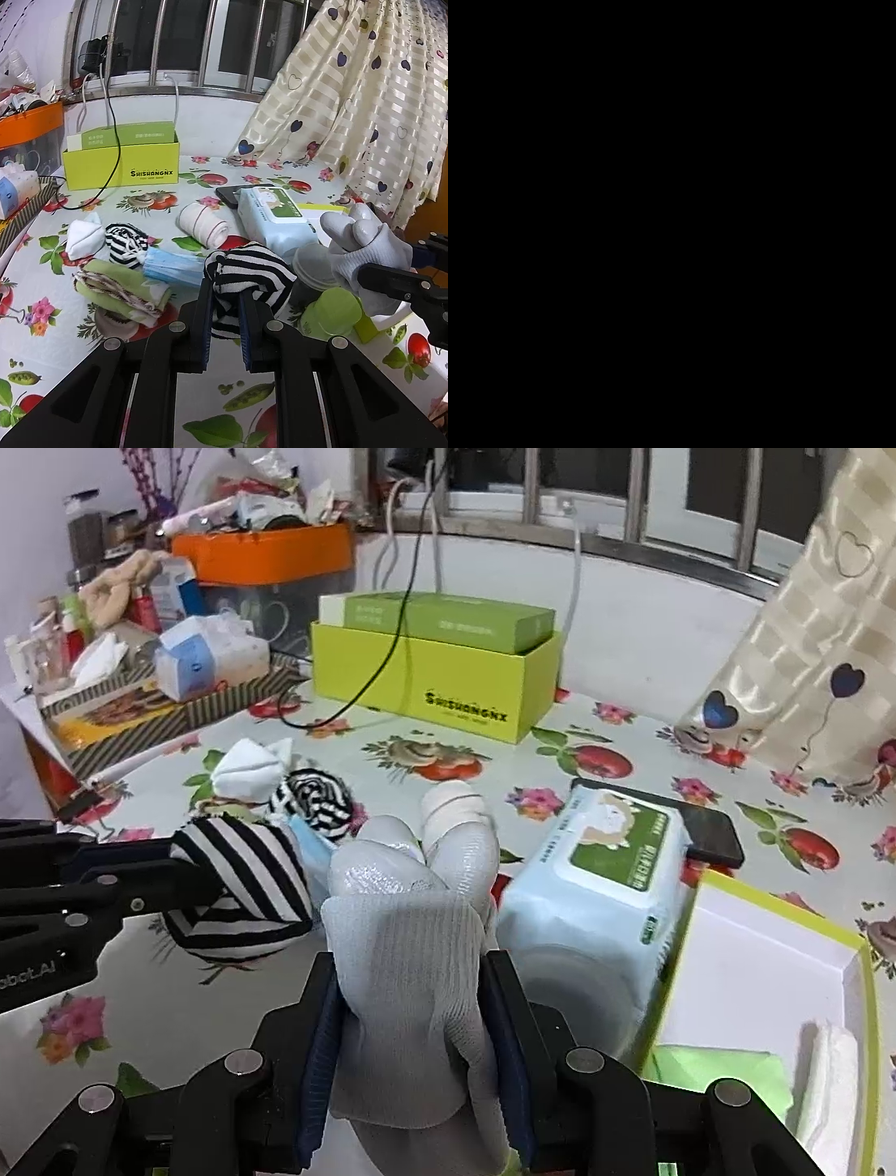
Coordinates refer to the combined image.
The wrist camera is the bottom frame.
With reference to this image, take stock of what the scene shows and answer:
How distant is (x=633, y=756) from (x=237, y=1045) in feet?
1.54

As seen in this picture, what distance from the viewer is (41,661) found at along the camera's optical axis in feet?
1.90

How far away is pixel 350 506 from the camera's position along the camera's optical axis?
645mm

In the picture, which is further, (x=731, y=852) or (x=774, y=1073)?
(x=731, y=852)

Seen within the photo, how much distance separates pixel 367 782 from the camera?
0.44 meters

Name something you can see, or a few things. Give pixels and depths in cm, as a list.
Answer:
- grey work glove [409,934]: 10.1 cm

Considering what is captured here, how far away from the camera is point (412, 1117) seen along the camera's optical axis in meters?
0.10

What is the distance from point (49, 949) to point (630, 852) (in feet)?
0.90

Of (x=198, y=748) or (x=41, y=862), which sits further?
(x=198, y=748)

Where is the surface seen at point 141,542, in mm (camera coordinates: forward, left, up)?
(778, 617, 576)

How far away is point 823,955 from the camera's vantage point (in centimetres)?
28.1

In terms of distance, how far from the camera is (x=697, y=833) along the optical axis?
1.296 ft

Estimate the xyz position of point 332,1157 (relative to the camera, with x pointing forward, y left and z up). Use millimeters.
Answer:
(183, 49, -157)

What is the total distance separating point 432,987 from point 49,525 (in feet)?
4.04

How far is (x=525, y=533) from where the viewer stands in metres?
0.58

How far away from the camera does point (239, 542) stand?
22.44 inches

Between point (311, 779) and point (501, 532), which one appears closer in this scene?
point (311, 779)

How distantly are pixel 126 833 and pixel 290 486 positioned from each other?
59.3 cm
